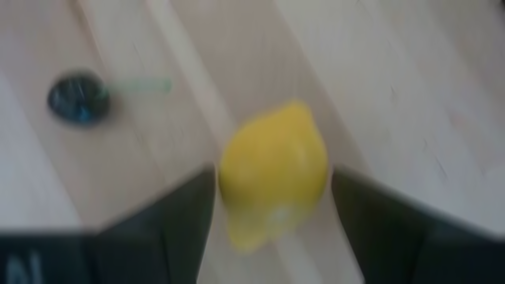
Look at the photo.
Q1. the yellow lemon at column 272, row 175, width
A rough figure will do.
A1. about 5 cm

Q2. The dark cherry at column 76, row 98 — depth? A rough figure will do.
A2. about 12 cm

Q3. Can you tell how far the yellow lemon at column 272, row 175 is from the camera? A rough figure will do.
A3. about 9 cm

